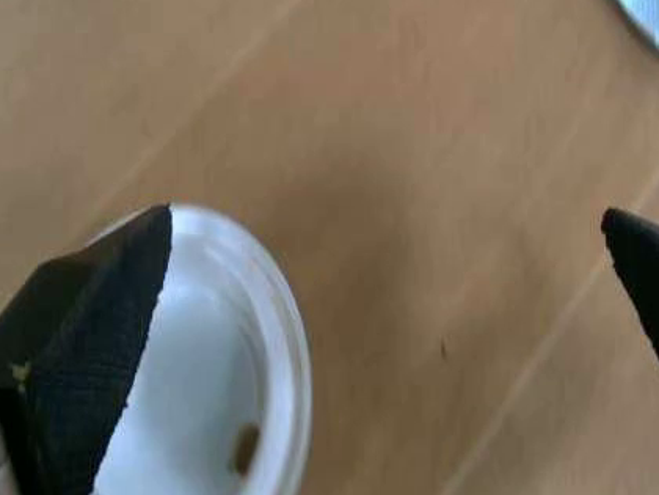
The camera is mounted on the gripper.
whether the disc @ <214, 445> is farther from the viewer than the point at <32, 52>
No
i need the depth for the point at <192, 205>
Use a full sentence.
The camera sees the point at <192, 205> at a depth of 18.6 cm.
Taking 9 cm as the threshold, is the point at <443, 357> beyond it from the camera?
Yes
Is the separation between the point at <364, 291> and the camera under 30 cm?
Yes
